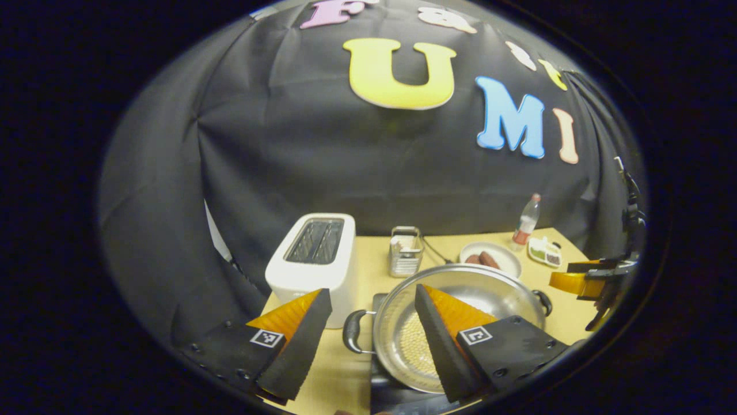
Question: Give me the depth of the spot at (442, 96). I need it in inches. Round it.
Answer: The spot at (442, 96) sits about 16in away.

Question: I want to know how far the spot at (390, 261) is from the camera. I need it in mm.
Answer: The camera is 440mm from the spot at (390, 261).

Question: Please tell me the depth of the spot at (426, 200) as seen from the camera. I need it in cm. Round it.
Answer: The depth is 57cm.

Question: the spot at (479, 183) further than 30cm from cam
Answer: yes

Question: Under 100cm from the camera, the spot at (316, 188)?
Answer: yes

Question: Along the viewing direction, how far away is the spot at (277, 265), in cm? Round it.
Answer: That's 23cm.

